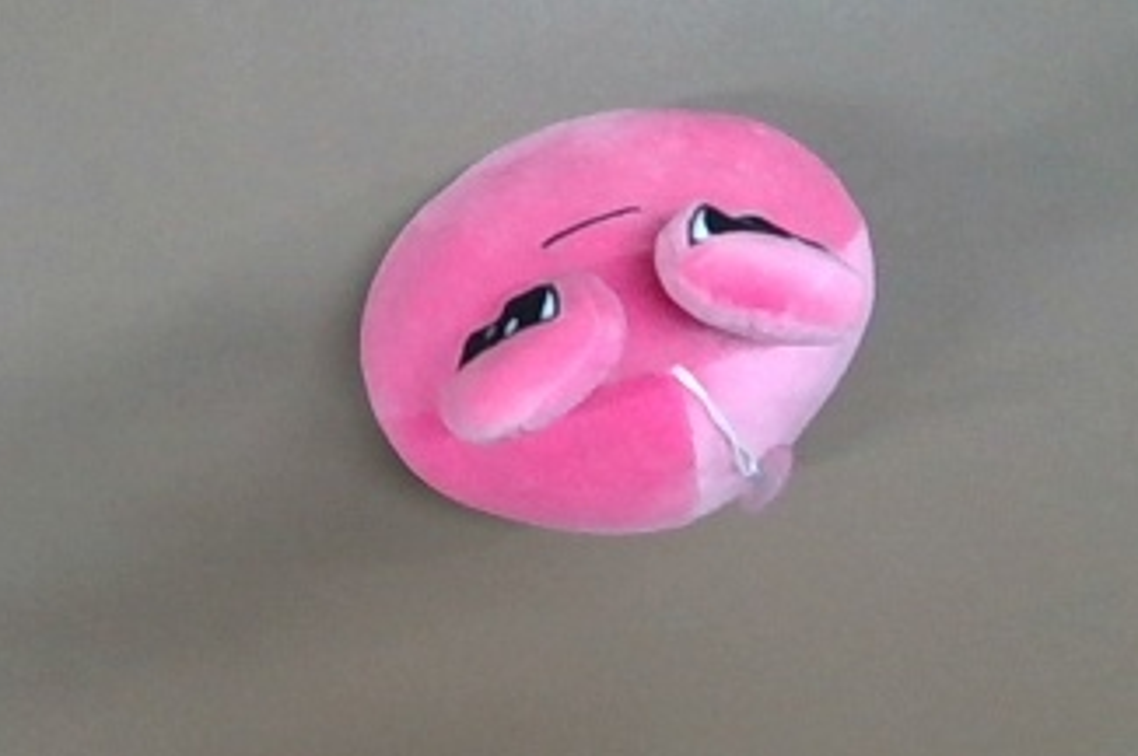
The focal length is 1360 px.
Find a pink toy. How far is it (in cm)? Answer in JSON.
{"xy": [618, 316], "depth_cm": 39.0}
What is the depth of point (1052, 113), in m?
0.54
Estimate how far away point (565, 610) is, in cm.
60.4
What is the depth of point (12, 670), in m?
0.63
